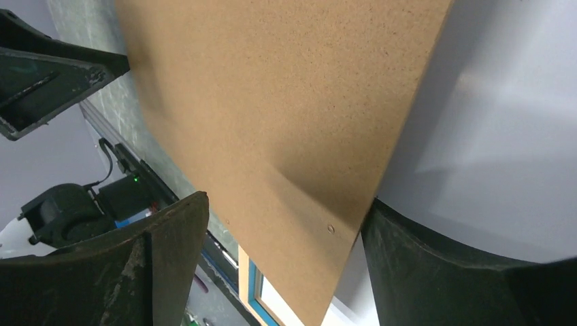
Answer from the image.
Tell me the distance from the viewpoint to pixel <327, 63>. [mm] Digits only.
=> 111
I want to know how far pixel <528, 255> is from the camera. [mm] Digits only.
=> 113
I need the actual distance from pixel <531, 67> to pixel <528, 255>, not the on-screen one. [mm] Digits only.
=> 72
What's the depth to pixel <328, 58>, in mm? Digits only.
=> 109
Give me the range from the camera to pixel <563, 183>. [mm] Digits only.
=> 95
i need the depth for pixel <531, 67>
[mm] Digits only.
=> 89
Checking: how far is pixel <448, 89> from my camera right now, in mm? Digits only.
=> 108
